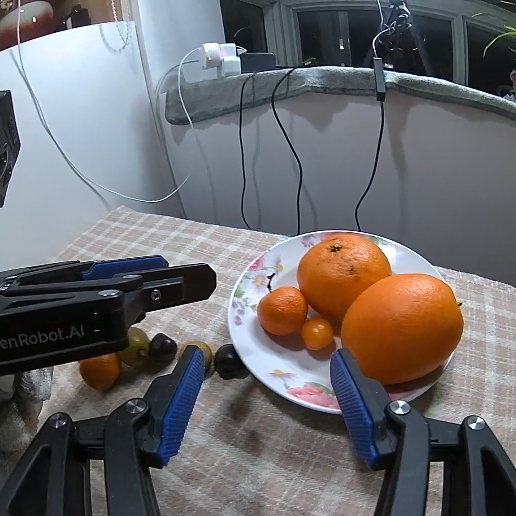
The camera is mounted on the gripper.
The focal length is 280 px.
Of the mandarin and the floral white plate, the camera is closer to the mandarin.
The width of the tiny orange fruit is 0.9 in.
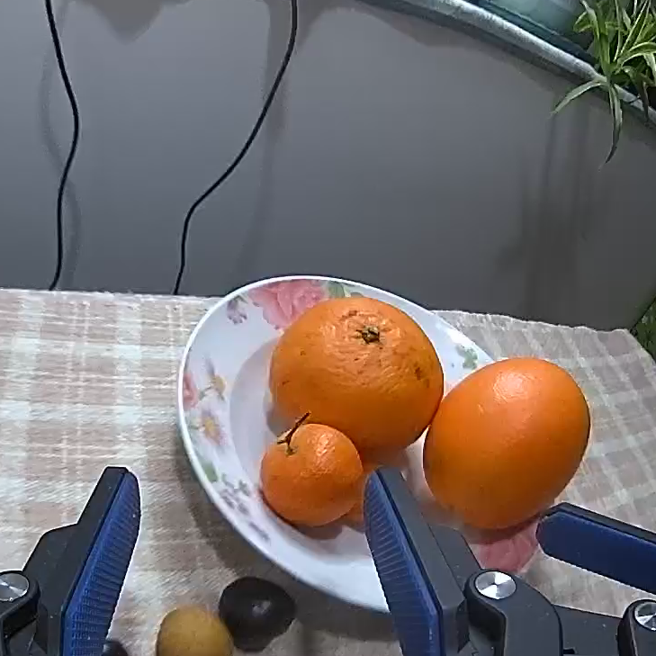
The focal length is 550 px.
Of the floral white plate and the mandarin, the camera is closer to the mandarin.
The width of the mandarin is 1.5 in.
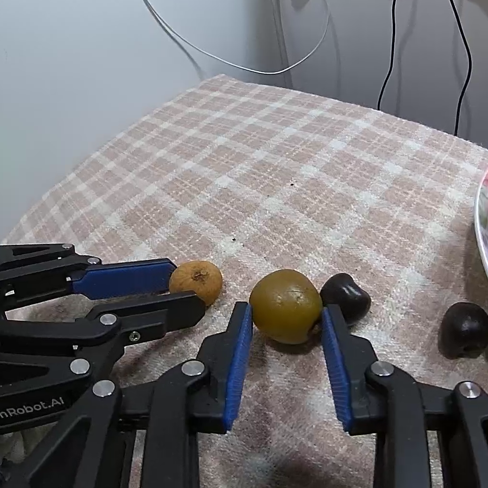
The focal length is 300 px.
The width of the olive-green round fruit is 1.2 in.
